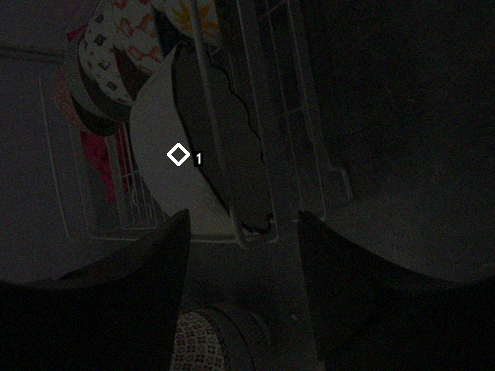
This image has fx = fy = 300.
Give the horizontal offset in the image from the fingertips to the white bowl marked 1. Left: 1.4 inches
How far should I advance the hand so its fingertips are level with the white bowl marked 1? 1.3 inches
